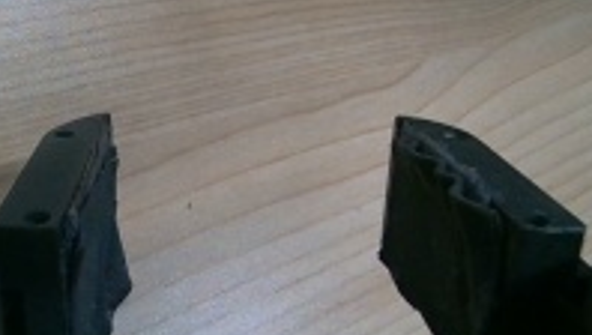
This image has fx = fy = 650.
[request] Can you tell how far the surface at (22, 55) is from the camera (inches)? Roughly is fine. Leave out the unit.
[reply] 4
[request] I want to know how far the surface at (417, 67) is from the camera. Use inches. Roughly is fine. Leave out the unit.
[reply] 7
[request] Can you tell me which is farther away, the surface at (228, 121) or the surface at (378, 270)?
[reply] surface at (378, 270)
[request] The surface at (470, 243) or the surface at (306, 37), which one's closer?
[reply] surface at (470, 243)
[request] The surface at (369, 195) is less than 3in from camera, true? Reply YES or NO.
[reply] NO.
[request] Measure the surface at (22, 55) to the surface at (369, 195), straight line. Use inches. Roughly is fine. Leave out the unit.
[reply] 4
